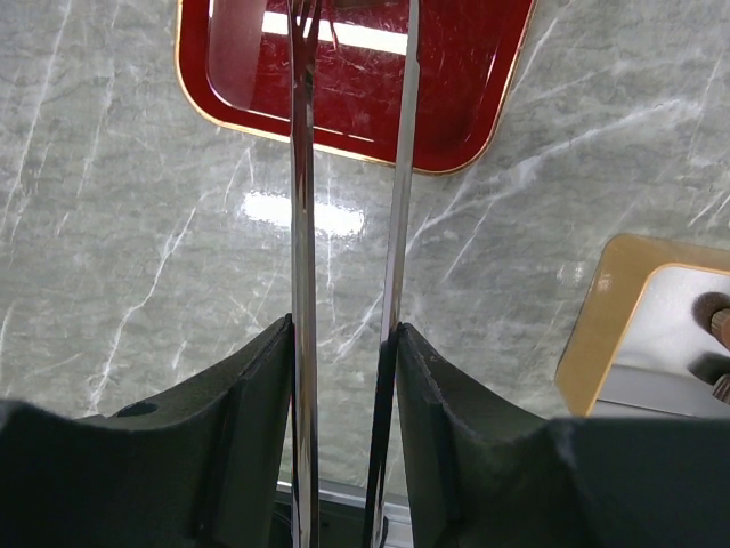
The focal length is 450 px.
1. Which object lies further away from the lens, the spot at pixel <130, 163> or the spot at pixel <573, 23>? Answer in JSON.
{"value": "spot at pixel <130, 163>"}
2. Of the spot at pixel <448, 496> and the spot at pixel <149, 208>, which one is farther from the camera? Answer in JSON.
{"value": "spot at pixel <149, 208>"}
3. Could you work out the distance between the spot at pixel <130, 163> and the spot at pixel <25, 300>, in meters? Answer in JSON.
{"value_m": 0.140}
